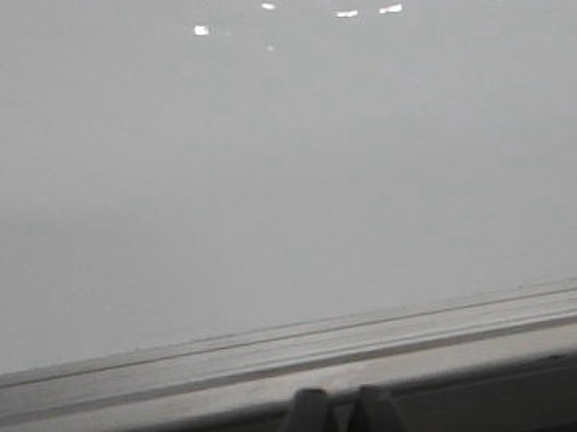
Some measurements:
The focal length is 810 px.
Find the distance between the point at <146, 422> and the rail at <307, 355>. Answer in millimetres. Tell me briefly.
Straight line: 38 millimeters.
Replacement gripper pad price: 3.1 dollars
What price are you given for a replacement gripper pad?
3.1 dollars
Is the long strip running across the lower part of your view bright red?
No, it's greyish
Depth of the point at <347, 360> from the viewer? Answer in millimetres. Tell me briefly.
Somewhere near 189 millimeters.
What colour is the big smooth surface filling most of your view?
Light grey
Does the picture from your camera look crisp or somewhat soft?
Somewhat soft
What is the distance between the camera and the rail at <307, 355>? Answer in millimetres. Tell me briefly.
Looks like 187 millimeters.
